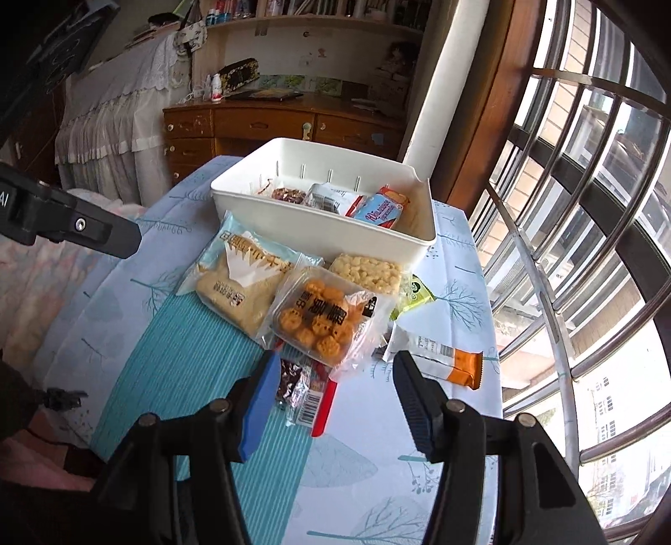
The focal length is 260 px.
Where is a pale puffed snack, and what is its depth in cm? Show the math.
Location: (381, 277)
Edges: (331, 265), (400, 281)
Apparent span = √((400 − 331)² + (281 − 265)²) = 71 px
True span ≈ 8.6 cm
Depth = focal length × true span ÷ apparent span = 260 × 8.6 ÷ 71 = 31.5 cm
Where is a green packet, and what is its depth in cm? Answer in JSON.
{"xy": [420, 294], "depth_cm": 33.1}
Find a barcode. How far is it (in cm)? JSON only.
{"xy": [313, 398], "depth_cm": 24.1}
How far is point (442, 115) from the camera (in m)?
0.562
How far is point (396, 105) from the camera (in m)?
1.022
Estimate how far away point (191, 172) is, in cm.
111.2
